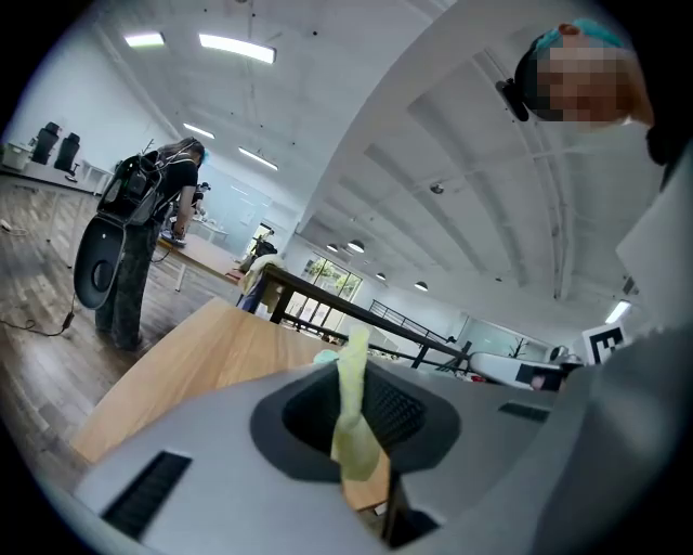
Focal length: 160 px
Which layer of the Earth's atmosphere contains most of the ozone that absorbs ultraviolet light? The stratosphere
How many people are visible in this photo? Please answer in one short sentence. Two people are visible.
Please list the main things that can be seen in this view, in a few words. Gripper, pale-yellow strip, wooden tables, people, chairs, ceiling lights, windows, dark railing
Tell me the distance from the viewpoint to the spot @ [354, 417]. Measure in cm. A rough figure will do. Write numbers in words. eight centimetres
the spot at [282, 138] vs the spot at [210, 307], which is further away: the spot at [282, 138]
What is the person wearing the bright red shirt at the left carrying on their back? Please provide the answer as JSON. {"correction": "The person at the left is wearing a black shirt, not a bright red one.", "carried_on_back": "a dark backpack-like rig"}
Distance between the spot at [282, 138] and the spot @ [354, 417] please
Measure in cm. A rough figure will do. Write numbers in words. five hundred fifteen centimetres
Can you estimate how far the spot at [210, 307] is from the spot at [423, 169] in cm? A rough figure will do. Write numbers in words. three hundred sixty-one centimetres
